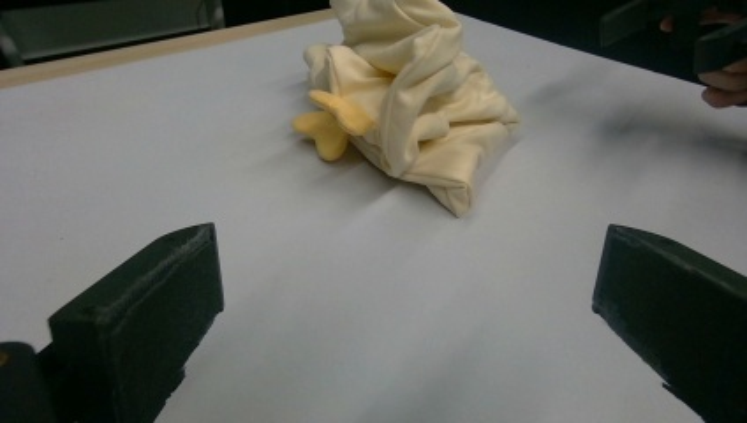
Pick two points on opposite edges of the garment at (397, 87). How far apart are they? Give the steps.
Physical span ≈ 17.8 cm
Endpoints: (308, 49), (509, 134)
Span in the image = sqrt((509 - 308)^2 + (134 - 49)^2) = 218 px
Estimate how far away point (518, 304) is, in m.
0.200
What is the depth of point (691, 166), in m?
0.322
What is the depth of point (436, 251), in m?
0.222
